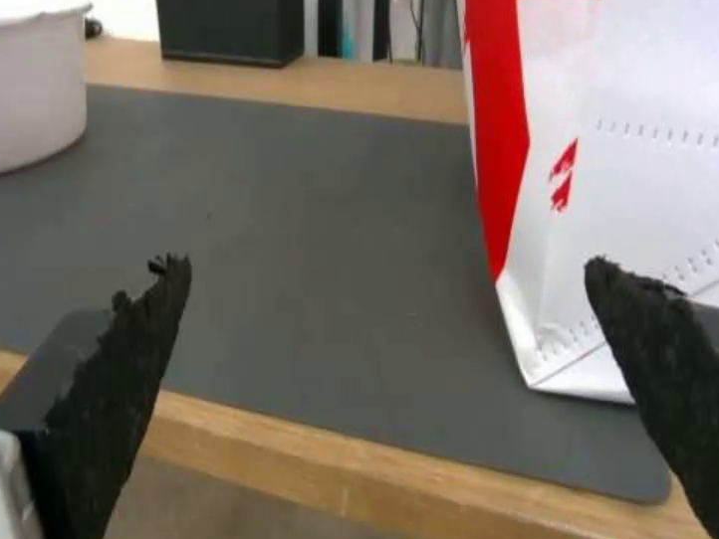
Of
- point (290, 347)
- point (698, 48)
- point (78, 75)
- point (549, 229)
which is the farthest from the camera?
point (78, 75)

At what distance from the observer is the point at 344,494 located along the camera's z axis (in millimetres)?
214

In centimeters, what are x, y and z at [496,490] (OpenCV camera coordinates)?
(5.8, 7.1, 20.7)

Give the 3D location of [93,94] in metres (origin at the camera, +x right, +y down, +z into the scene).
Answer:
(-0.315, -0.155, 0.570)

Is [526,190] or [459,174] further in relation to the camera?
[459,174]

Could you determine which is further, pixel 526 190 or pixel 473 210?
pixel 473 210

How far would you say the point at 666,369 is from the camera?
0.326 feet

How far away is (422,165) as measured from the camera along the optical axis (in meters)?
0.457

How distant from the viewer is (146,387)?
101 millimetres

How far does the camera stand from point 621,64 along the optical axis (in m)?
0.186

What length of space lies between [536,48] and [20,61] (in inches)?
14.93

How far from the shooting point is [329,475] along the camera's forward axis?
215 millimetres

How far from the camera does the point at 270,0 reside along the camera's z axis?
28.09 inches

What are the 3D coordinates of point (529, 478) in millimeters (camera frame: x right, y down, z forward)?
(73, 68, 211)

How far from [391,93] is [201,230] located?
1.211 feet

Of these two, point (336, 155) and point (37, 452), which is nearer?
point (37, 452)

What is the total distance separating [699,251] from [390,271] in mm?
169

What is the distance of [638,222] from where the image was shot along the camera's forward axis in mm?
202

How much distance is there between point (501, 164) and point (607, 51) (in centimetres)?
6.0

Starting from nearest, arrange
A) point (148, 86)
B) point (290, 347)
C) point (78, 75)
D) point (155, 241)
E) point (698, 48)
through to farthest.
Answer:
point (698, 48)
point (290, 347)
point (155, 241)
point (78, 75)
point (148, 86)

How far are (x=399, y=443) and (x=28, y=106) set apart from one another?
0.369 m

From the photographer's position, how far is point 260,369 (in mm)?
248

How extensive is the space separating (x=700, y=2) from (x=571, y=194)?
6.5cm
